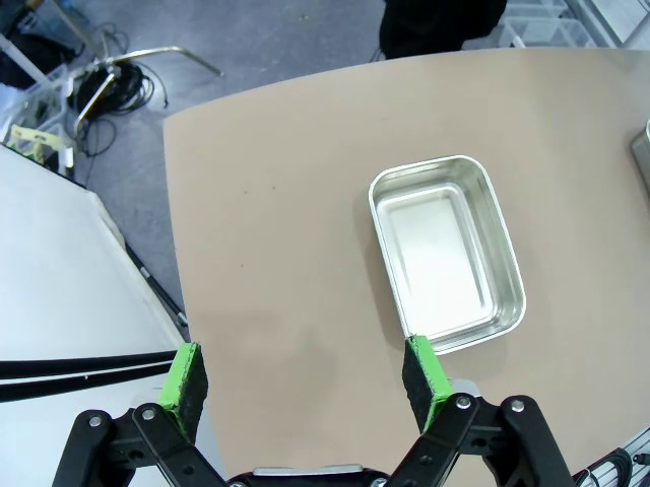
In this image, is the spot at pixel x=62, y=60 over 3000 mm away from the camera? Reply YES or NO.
NO
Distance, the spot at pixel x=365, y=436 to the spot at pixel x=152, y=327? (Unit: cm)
100.1 cm
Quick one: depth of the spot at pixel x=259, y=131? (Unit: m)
0.431 m
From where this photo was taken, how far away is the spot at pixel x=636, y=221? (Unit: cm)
36.3 cm
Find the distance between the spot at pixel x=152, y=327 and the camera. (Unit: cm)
115.1 cm
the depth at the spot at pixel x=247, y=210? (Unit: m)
0.413 m
